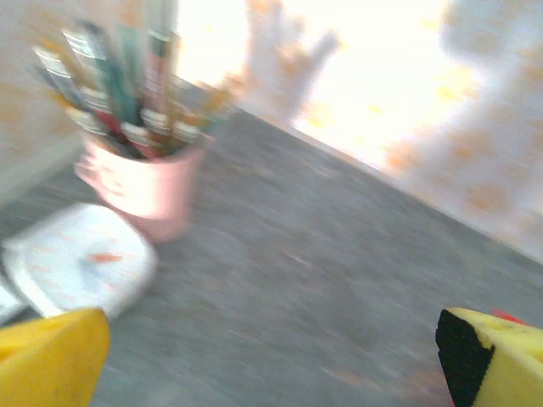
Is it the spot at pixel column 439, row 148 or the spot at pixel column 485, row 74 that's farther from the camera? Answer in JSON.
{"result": "spot at pixel column 439, row 148"}
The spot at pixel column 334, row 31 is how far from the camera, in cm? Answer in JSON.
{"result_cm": 45.0}
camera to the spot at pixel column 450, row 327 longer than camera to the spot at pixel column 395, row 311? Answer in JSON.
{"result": false}
